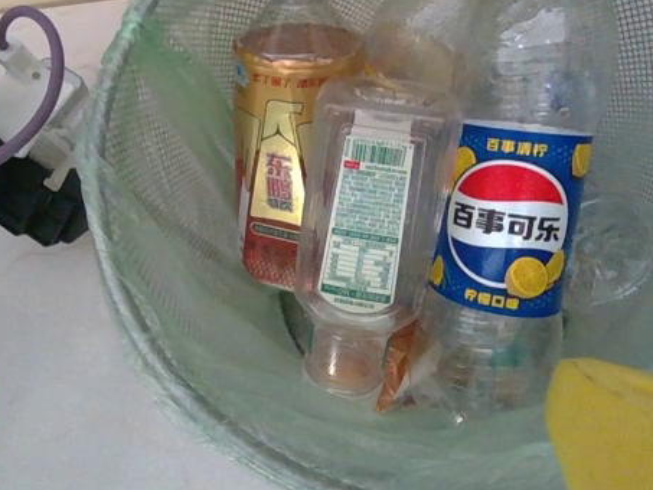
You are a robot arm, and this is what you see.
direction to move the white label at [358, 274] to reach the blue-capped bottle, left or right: right
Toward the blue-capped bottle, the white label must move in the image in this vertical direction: up.
